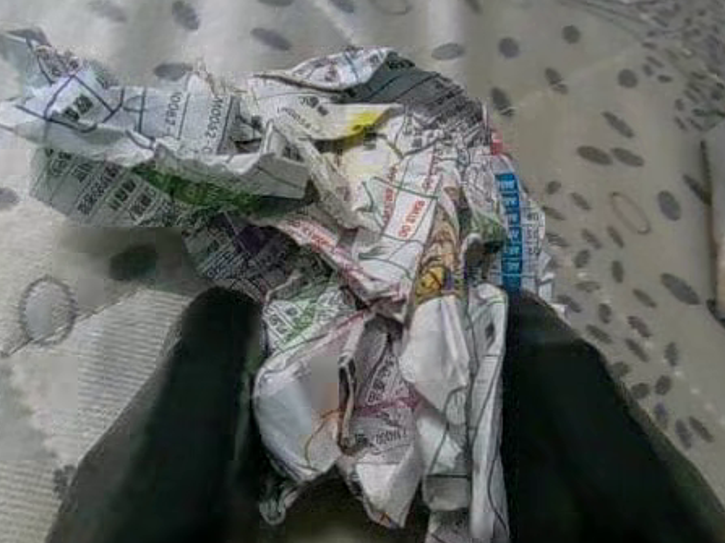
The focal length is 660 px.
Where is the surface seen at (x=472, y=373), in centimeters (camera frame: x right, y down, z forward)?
(1.3, 1.2, 8.0)

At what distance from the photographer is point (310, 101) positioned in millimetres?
110

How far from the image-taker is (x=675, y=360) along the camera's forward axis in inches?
4.80

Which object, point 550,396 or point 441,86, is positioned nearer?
point 550,396

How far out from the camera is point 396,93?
116 millimetres

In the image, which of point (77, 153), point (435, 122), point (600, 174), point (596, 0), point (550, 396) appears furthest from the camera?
point (596, 0)

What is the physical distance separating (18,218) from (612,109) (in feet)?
0.43

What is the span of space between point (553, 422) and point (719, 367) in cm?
7.3

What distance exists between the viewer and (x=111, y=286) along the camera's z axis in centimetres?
9.1

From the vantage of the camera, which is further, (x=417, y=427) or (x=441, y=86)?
(x=441, y=86)

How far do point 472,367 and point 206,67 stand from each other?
7.5 cm

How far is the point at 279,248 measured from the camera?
0.10 m

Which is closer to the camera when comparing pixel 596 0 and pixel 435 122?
pixel 435 122

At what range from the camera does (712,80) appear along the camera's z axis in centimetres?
18.3

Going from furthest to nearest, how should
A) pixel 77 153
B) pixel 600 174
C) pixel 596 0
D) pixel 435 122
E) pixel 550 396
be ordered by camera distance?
pixel 596 0 > pixel 600 174 > pixel 435 122 > pixel 77 153 > pixel 550 396

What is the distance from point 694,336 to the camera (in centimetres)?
12.7

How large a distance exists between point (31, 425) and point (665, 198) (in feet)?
0.43

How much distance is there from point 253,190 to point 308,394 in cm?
3.1

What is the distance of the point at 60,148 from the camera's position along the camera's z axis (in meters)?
0.09

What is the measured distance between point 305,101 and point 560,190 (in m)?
0.06

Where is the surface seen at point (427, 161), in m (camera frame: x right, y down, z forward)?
(0.010, -0.017, 0.106)

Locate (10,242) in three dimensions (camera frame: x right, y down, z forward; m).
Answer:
(-0.051, -0.004, 0.092)

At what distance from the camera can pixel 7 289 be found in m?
0.09
